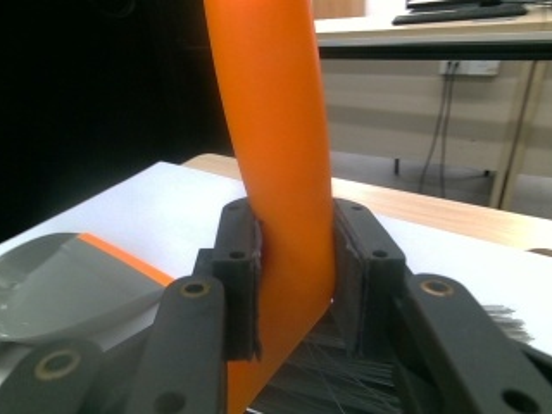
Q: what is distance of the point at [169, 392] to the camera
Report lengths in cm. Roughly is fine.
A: Its depth is about 5 cm.
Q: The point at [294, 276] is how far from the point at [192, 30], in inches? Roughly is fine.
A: Roughly 55 in in a straight line.
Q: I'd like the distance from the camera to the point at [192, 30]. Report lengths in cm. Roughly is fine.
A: That's 130 cm.
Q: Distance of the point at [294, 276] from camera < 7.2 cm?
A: no
